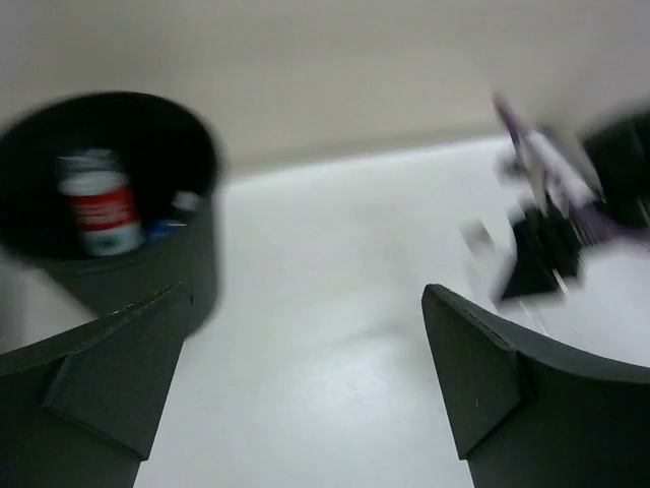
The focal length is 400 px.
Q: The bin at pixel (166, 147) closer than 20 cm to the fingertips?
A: No.
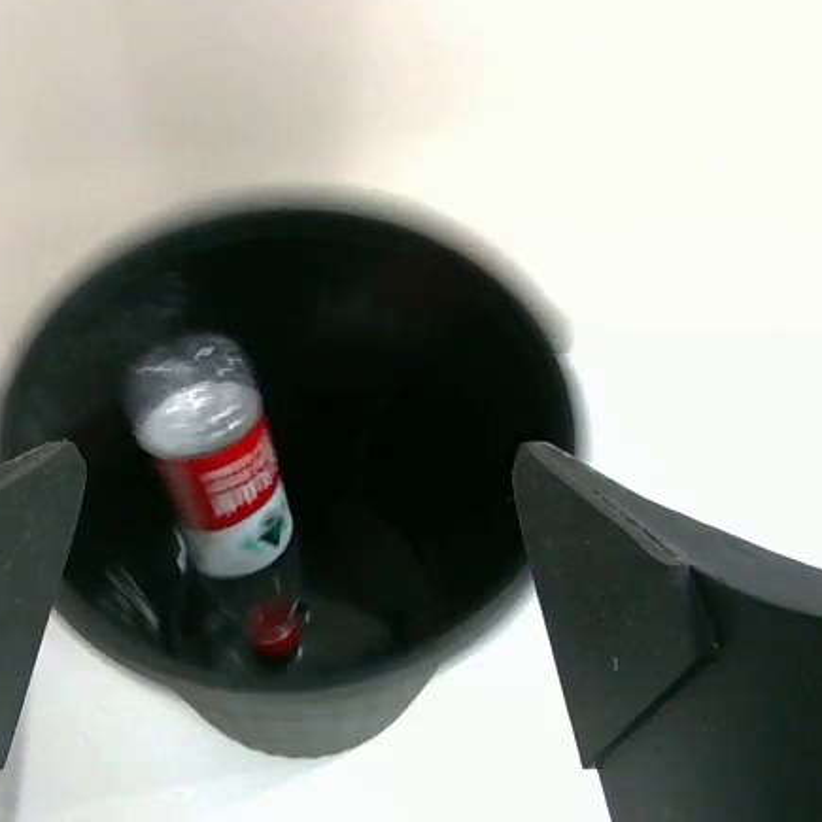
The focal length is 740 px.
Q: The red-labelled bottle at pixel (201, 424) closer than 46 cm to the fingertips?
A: Yes.
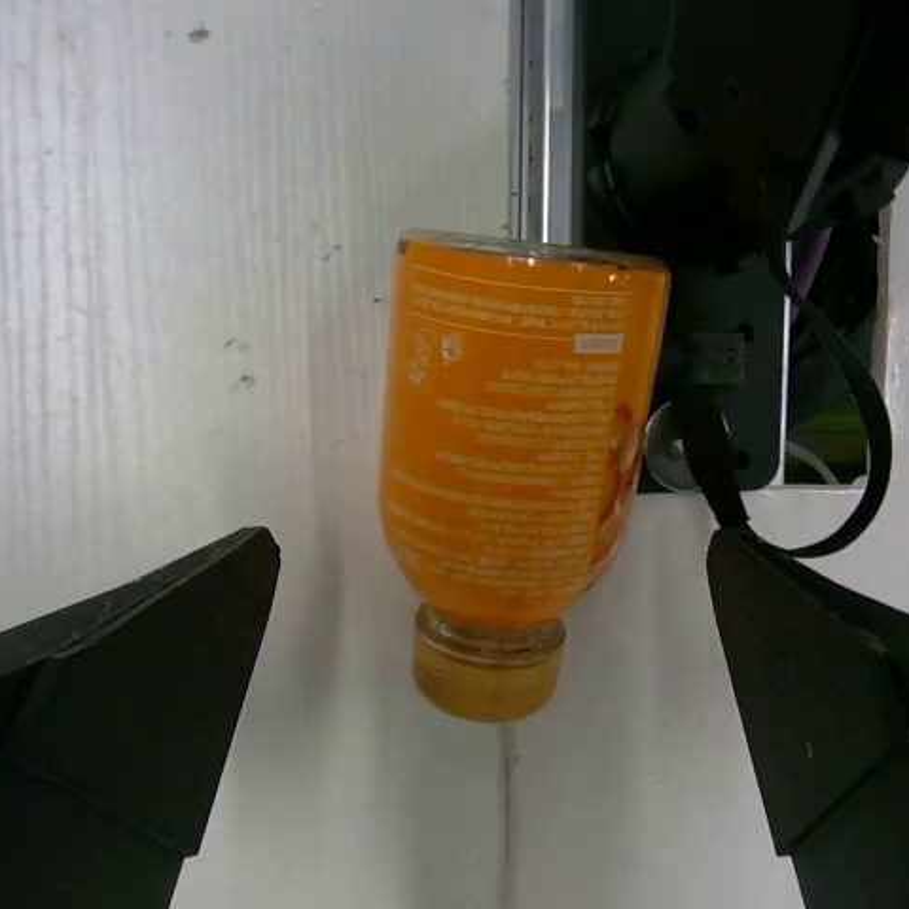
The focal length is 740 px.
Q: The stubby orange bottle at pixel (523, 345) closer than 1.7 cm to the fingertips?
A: No.
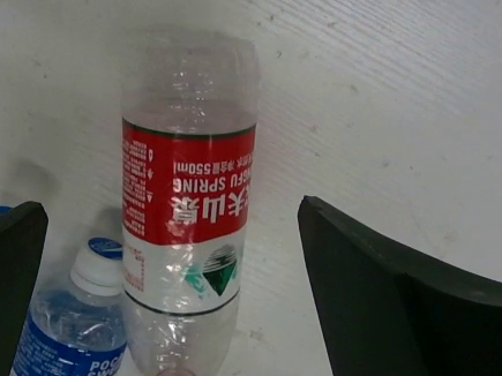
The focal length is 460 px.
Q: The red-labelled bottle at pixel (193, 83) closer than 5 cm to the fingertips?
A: No.
